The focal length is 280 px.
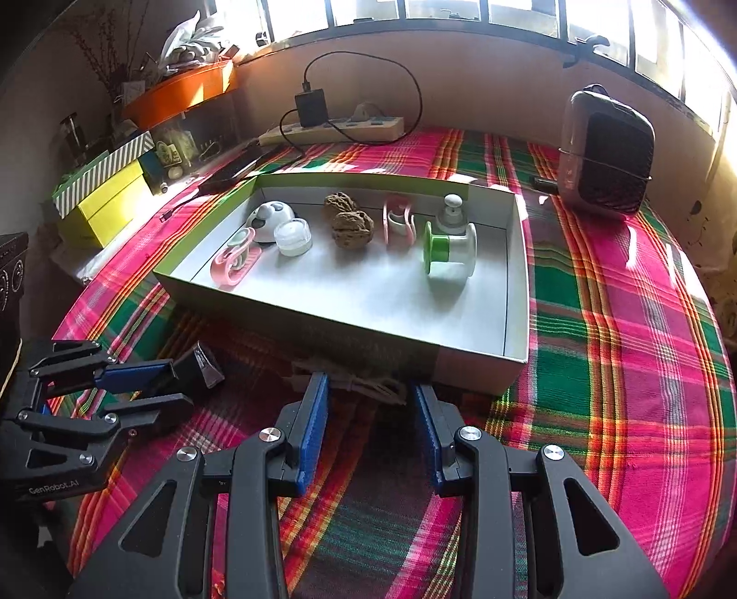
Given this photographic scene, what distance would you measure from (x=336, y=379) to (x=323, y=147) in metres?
0.383

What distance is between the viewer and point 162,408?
4.38 inches

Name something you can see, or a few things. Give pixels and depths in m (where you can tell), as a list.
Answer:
- green spool (449, 251): 0.161 m
- plaid-covered bench (622, 346)
- white cable (364, 385)
- open box (518, 295)

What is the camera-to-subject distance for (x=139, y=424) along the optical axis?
9.7 centimetres

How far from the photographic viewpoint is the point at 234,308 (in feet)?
0.501

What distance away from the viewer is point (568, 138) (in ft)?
0.611

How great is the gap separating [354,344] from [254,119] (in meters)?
0.645

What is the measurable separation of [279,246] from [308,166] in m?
0.187

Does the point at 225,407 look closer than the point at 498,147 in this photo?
Yes

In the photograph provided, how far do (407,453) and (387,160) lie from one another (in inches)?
12.74

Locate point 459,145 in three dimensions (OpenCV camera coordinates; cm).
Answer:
(13.7, -23.9, 35.0)

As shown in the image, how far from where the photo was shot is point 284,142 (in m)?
0.415

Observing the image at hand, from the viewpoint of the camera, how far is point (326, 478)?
0.363 ft

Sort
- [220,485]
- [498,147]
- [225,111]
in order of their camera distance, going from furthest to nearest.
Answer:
[225,111]
[498,147]
[220,485]

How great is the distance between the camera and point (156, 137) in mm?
397

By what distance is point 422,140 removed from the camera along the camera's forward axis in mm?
369

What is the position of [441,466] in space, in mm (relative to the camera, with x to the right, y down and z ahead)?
(21, 45, 70)

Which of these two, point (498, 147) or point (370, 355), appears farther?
point (498, 147)
